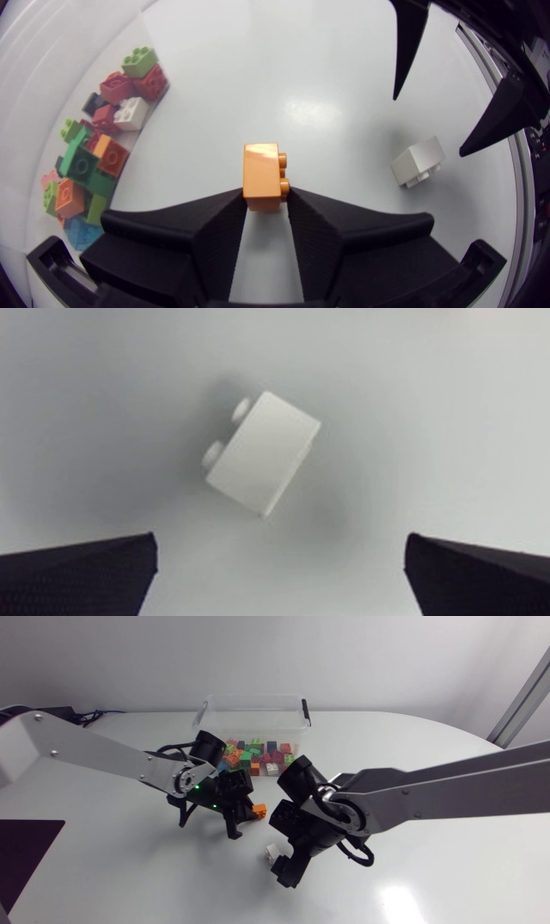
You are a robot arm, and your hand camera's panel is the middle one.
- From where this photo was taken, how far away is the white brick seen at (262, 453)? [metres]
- 0.115m
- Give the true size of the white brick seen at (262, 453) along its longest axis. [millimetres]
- 31mm
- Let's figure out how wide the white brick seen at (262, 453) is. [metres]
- 0.020m
